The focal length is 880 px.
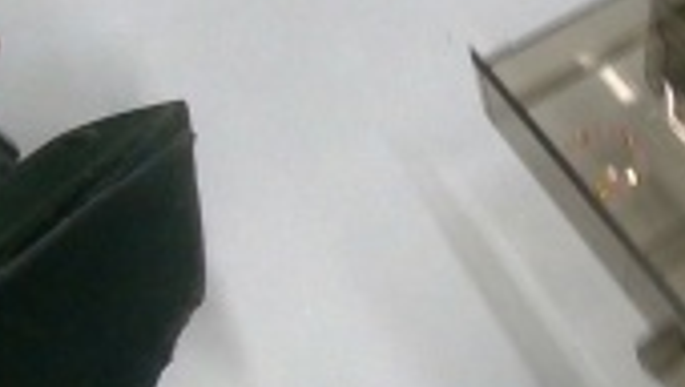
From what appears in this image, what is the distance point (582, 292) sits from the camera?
269 millimetres

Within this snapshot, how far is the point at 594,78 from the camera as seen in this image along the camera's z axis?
0.282m

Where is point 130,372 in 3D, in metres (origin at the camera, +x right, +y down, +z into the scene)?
(-0.018, 0.015, 0.084)

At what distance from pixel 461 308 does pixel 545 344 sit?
29 mm

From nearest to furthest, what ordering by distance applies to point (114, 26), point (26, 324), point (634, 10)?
point (26, 324)
point (634, 10)
point (114, 26)

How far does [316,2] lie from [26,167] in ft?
0.998

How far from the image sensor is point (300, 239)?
305 mm

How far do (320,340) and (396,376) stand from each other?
0.090ft

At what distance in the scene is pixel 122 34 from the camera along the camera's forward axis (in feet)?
1.264

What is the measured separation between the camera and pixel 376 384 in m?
0.268

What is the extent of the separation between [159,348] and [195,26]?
307mm

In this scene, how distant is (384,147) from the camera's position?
12.61 inches

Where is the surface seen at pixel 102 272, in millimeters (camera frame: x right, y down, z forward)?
(-19, 6, 79)

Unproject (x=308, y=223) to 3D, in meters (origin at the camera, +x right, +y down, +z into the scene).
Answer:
(-0.010, 0.010, 0.308)

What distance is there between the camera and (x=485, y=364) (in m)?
0.263

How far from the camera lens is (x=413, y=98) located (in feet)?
1.088

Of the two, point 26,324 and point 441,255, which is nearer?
point 26,324

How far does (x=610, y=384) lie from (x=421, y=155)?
10.7cm

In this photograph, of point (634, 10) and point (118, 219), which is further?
point (634, 10)

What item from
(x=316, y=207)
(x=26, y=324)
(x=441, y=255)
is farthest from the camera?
(x=316, y=207)

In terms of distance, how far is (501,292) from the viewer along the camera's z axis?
0.276 metres
